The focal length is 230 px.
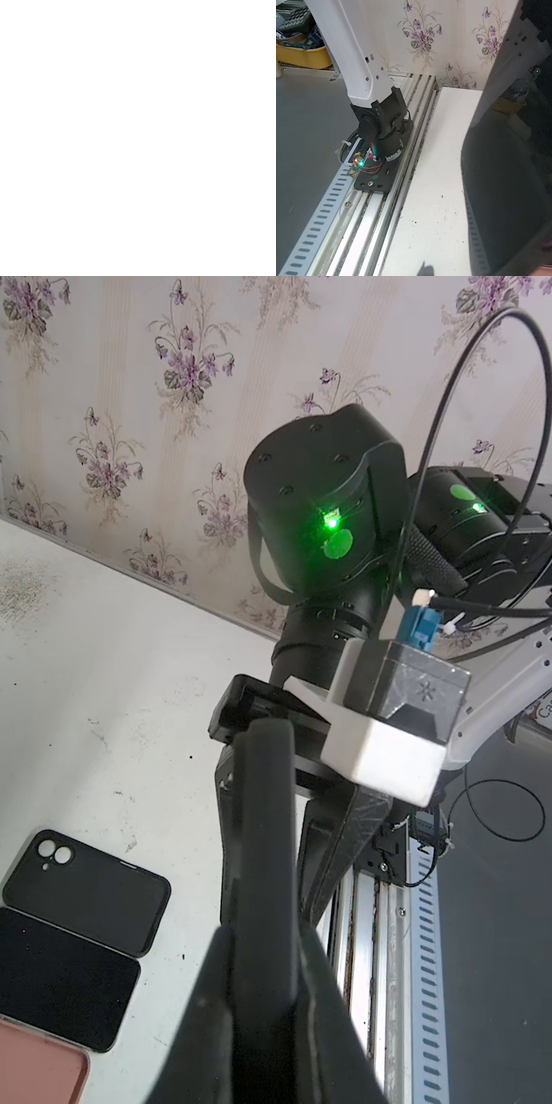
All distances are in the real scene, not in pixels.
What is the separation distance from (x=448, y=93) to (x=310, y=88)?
15.61 inches

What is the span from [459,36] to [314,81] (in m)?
0.451

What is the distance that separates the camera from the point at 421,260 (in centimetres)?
37.3

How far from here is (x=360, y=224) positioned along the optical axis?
43.7 centimetres

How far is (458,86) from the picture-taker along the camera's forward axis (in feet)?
2.423

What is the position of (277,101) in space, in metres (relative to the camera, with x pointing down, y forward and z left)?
(-0.089, 0.721, 0.349)

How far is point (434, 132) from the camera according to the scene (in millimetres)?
570

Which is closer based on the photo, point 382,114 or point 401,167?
point 382,114

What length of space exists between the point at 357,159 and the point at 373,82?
17.6 cm

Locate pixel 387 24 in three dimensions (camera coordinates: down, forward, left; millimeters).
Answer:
(-298, 687, 65)

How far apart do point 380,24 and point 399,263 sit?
0.586m

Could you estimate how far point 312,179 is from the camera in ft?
1.715

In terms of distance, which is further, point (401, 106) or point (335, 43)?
point (401, 106)

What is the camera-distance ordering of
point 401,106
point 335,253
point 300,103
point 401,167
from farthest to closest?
point 300,103 > point 401,167 > point 401,106 > point 335,253

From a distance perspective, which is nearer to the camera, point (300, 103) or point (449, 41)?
point (449, 41)

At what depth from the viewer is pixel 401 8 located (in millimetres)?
644

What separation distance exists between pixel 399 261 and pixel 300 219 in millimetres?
198

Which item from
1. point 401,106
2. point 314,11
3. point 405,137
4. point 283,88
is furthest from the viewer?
point 283,88

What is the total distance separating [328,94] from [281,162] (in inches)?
9.02

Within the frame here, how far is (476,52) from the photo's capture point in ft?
2.136

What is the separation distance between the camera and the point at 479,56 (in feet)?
2.143

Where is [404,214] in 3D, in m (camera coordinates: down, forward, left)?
(0.134, 0.434, 0.014)

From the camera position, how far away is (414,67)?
74.8 centimetres
